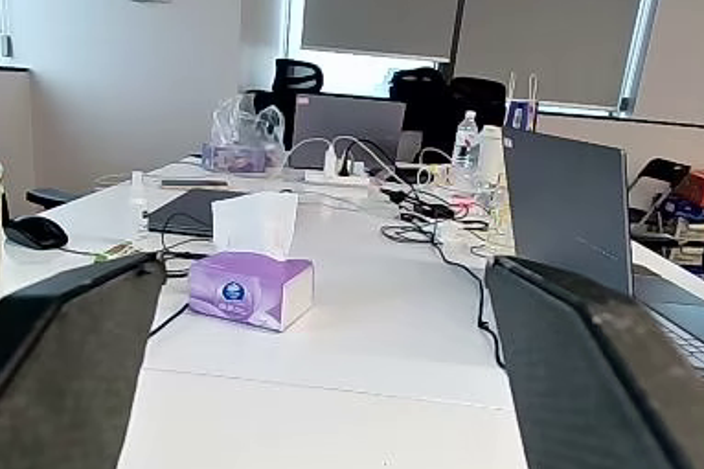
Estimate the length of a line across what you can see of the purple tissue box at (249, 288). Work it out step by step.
True size ~ 7.6 cm
Endpoints: (245, 322), (254, 255)
Size in pixels = sqrt((254 - 245)**2 + (322 - 255)**2) = 68 px
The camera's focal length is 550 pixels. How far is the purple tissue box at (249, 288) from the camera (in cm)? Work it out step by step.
Depth = focal length * true size / size in pixels = 550 * 7.6 / 68 = 61.5 cm
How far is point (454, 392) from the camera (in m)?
0.527
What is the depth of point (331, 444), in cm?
43.7
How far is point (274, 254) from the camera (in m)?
0.646
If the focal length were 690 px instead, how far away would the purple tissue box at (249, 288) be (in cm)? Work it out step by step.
Depth = focal length * true size / size in pixels = 690 * 7.6 / 68 = 77.1 cm
